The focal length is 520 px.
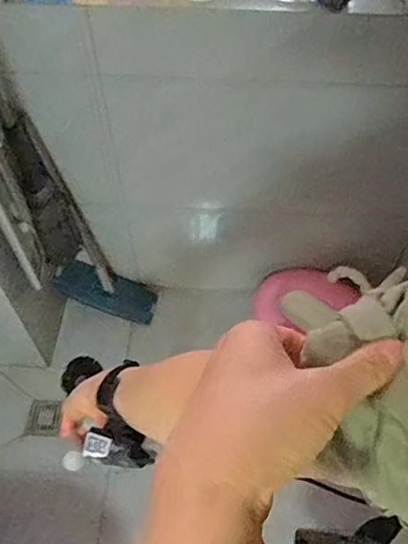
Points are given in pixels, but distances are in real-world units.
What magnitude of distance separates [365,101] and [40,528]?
1393 mm

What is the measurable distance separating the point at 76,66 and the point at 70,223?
0.433 meters

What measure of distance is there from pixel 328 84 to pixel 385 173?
0.305 meters

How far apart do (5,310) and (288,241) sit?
80.3 cm

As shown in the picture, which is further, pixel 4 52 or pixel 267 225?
pixel 267 225

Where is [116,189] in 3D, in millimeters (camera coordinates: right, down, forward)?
(-232, -220, 1396)

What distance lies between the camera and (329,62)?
3.399ft

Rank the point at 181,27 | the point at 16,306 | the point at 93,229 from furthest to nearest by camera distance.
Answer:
the point at 93,229
the point at 16,306
the point at 181,27

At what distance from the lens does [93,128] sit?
1.236 metres

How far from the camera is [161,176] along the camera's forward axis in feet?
4.518

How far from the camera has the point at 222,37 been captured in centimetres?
102.7

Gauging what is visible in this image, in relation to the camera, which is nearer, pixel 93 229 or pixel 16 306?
pixel 16 306

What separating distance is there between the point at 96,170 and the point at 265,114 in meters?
0.448

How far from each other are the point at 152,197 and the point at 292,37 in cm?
58.5

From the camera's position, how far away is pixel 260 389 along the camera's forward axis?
7.83 inches

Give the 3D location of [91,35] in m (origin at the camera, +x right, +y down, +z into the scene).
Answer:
(-0.221, -0.467, 1.041)

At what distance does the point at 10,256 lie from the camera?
1.181m

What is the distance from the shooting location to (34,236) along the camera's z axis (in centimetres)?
125.1

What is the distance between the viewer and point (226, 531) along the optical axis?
0.165 meters

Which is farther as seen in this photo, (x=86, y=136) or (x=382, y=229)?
(x=382, y=229)

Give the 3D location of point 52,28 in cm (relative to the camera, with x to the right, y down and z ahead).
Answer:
(-29.3, -47.1, 102.5)

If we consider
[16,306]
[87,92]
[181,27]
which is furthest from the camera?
[16,306]

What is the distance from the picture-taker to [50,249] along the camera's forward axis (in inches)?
53.93
